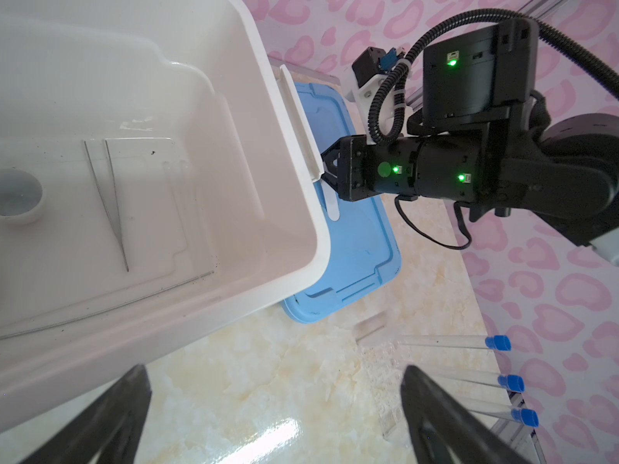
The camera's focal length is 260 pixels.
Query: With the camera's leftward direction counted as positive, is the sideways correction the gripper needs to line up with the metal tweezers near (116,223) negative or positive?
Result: positive
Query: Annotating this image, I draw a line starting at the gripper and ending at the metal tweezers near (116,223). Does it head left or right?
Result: left
